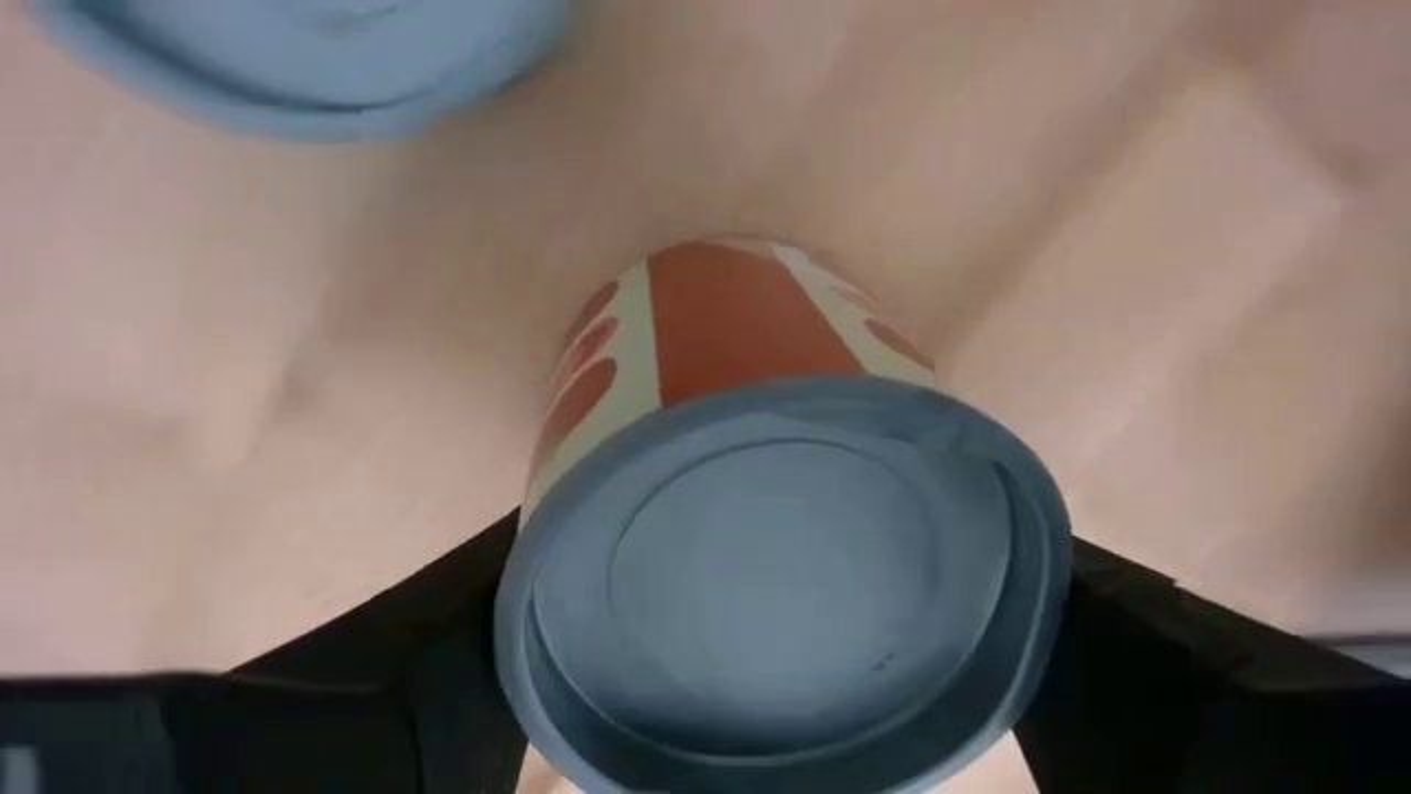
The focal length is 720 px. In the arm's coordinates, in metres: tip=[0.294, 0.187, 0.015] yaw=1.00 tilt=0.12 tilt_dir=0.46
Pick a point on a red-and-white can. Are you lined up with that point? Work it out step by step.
Red-and-white can: at (783, 554)
Going straight down, the gripper lands at: (770, 523)
Error right in the image ≈ -0.004 m
Error up in the image ≈ 0.012 m (measured in the arm's xy plane; from this camera angle, the point appears below the landing spot)
Image right, in the arm's axes = (cos(yaw), sin(yaw)) = (cos(1.00), sin(1.00)) = (0.540, 0.841)
Image up, in the arm's axes = (-sin(yaw), cos(yaw)) = (-0.841, 0.540)
Move = error right × image right + error up × image up = -0.004 × (0.540, 0.841) + 0.012 × (-0.841, 0.540) = (-0.012, 0.003) m
New position = tip + move = (0.294, 0.187) + (-0.012, 0.003) = (0.282, 0.190) m
Distance to move = √((-0.012)² + 0.003²) = 0.012 m
Lined up (within 0.02 m)? 0.012 < 0.02, so yes
